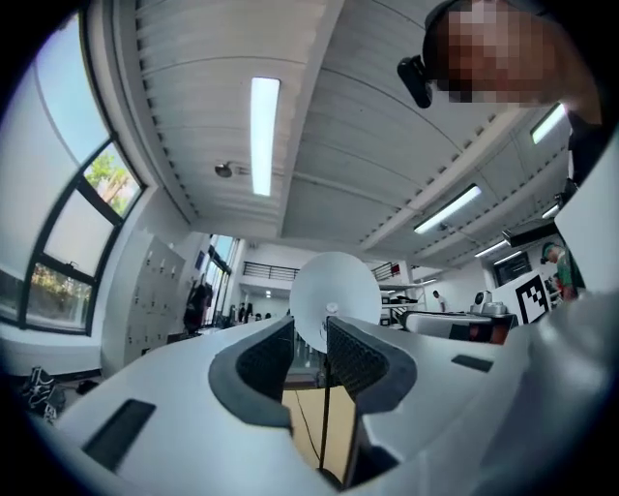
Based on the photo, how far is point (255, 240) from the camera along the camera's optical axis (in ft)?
9.23

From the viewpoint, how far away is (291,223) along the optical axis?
266.4cm

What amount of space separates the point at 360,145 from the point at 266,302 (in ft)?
21.10

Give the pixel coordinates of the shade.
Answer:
(336, 295)

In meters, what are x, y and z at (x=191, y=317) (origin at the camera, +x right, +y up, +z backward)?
(-2.188, -1.240, -2.090)

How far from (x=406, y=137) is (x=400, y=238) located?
2.25 metres

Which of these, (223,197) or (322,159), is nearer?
(322,159)

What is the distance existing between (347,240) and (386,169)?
1.83 m

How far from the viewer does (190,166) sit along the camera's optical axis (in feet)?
4.89

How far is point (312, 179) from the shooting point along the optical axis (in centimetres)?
175.5

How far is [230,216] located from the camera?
8.380ft

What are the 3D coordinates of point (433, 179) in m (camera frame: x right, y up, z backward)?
(1.625, 0.924, -1.474)

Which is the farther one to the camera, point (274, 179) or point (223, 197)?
point (223, 197)

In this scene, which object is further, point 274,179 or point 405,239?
point 405,239

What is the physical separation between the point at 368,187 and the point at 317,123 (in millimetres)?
1031

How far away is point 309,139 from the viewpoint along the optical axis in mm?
1267

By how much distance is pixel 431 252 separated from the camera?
10.084ft

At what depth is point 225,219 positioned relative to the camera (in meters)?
2.64
